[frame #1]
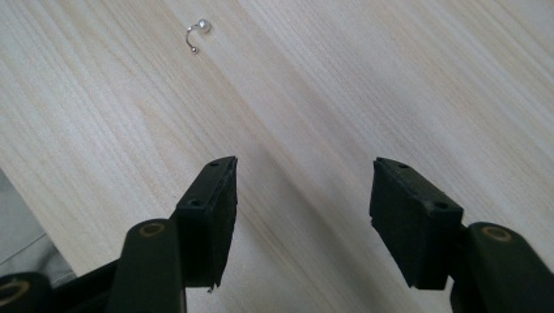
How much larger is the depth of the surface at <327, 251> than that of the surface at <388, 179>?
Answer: About 4.0 cm.
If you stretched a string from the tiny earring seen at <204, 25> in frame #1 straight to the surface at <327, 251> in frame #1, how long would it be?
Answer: They're about 11.7 cm apart.
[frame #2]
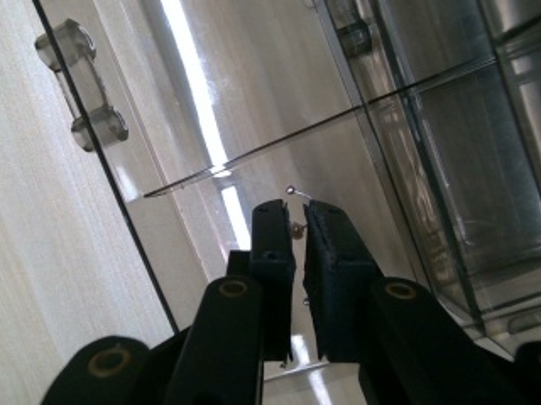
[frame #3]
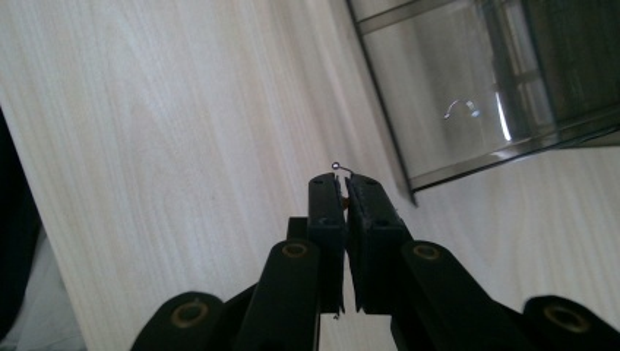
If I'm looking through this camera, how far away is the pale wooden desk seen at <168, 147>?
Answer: Its depth is about 17.5 cm.
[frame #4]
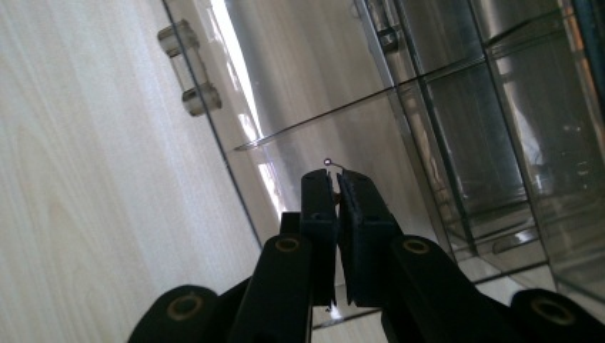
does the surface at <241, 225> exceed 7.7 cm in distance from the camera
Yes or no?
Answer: Yes
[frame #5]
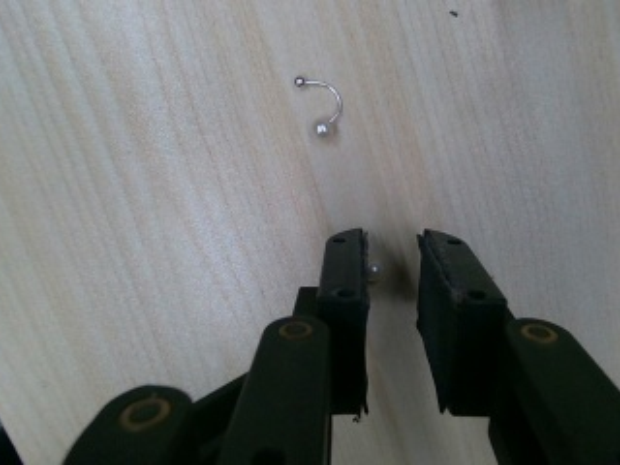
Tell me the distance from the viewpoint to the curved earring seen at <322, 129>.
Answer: Around 10.4 cm.
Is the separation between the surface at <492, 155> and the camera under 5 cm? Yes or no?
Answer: No
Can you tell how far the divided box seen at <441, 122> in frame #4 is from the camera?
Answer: About 16.3 cm from the camera.
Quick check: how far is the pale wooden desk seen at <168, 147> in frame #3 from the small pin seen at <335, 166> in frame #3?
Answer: Close to 9.3 cm.
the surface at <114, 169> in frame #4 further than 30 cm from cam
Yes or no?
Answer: No
